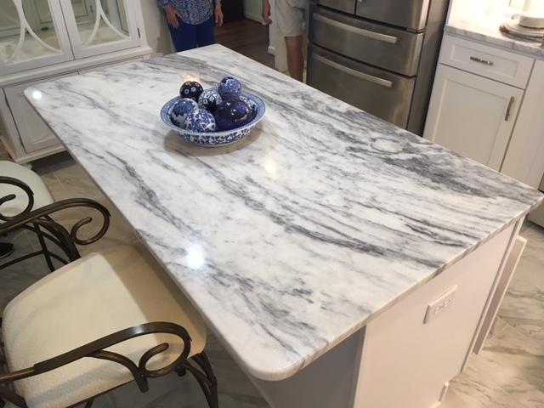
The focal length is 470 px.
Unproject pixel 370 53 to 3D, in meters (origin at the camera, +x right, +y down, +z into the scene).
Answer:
(0.54, -0.83, 2.60)

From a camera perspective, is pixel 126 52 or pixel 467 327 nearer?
pixel 467 327

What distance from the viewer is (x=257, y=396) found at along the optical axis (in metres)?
1.62

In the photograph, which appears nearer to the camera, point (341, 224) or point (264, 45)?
point (341, 224)

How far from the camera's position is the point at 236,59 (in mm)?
1949

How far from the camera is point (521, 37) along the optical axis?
6.98 feet

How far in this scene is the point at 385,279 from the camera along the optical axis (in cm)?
90

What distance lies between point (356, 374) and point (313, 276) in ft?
0.91

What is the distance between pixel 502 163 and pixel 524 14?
2.29 feet

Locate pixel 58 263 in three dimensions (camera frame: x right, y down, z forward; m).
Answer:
(-0.98, 0.27, 2.15)

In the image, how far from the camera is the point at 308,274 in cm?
92

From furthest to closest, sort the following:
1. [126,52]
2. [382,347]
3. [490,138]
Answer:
1. [126,52]
2. [490,138]
3. [382,347]

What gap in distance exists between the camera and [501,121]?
2.29 metres

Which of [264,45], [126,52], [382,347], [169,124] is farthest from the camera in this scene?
[264,45]

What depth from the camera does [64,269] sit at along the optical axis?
4.45ft

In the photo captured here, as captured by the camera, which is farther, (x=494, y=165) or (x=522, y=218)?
(x=494, y=165)

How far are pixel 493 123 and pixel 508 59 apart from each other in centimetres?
32

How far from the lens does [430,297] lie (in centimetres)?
107

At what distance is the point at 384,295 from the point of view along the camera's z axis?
2.84 ft

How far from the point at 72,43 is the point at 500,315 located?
2.52 meters

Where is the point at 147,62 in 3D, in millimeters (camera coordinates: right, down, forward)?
(-510, -580, 1933)

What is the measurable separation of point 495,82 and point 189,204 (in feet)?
5.82

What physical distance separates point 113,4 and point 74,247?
5.94 ft
